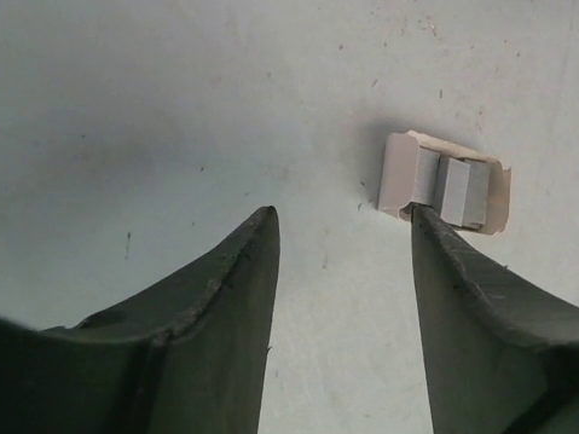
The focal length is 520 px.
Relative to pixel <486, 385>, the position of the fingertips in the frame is higher.
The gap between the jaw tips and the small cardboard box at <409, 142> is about 0.058 m.
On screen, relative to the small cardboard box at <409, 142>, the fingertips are lower.
